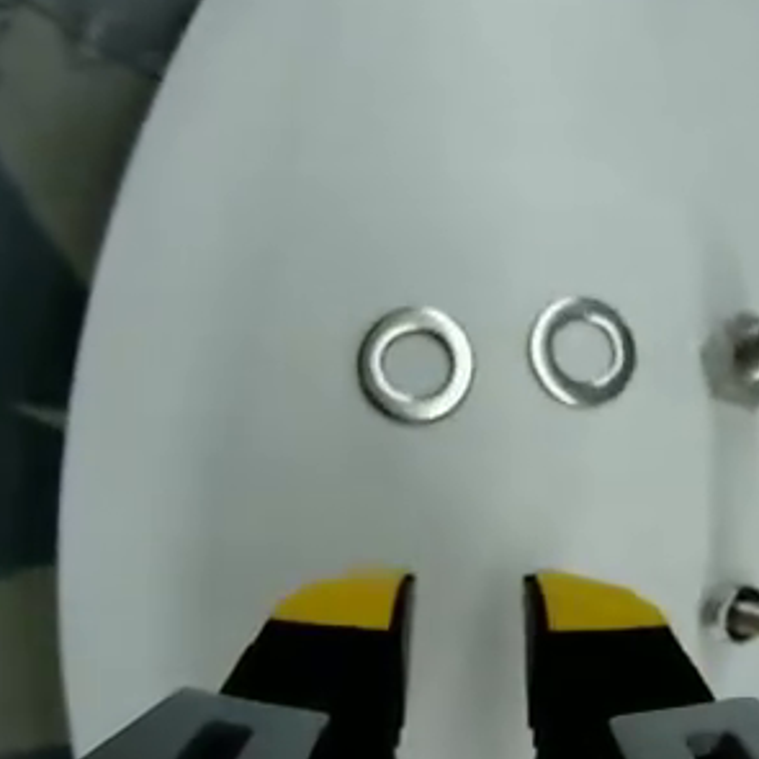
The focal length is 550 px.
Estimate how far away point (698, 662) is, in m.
0.141
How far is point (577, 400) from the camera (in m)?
0.166
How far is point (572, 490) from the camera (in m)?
0.159
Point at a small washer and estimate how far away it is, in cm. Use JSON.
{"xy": [415, 320], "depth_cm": 17.2}
